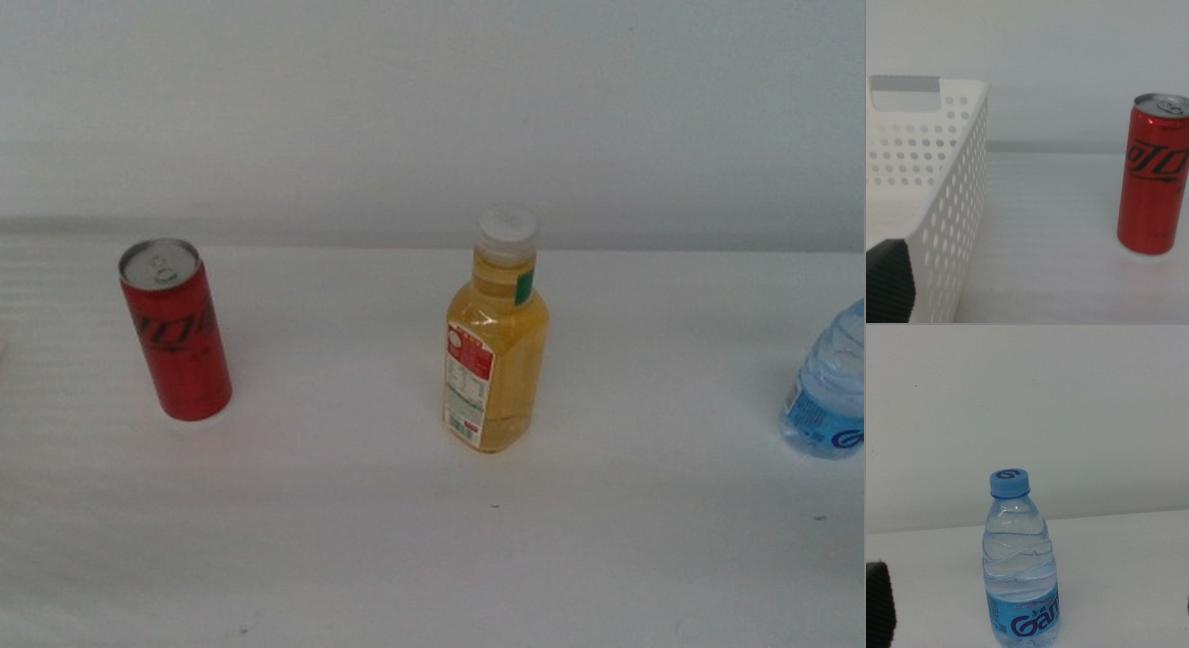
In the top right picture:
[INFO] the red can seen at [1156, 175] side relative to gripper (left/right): right
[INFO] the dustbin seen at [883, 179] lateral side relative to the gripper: left
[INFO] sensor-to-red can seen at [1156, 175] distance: 342mm
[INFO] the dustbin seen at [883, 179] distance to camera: 455mm
